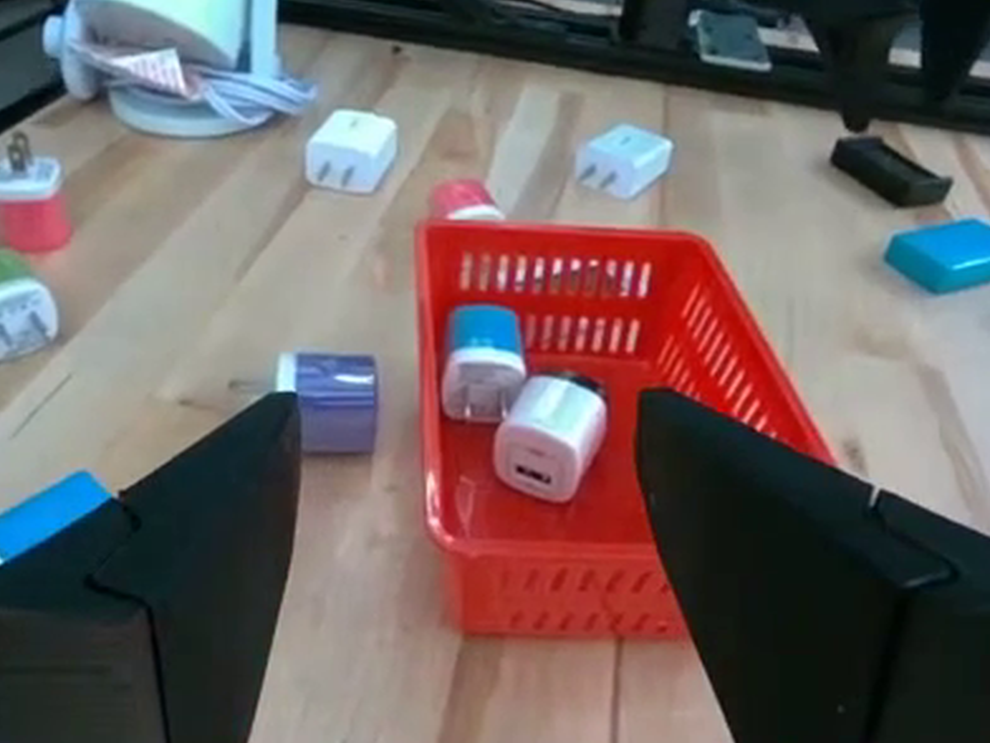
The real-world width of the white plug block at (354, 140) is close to 1.8 in.
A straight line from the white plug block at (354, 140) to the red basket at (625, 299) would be 7.1 in long.
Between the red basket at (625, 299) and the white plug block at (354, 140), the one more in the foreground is the red basket.
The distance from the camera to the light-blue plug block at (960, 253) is 16.0 in.
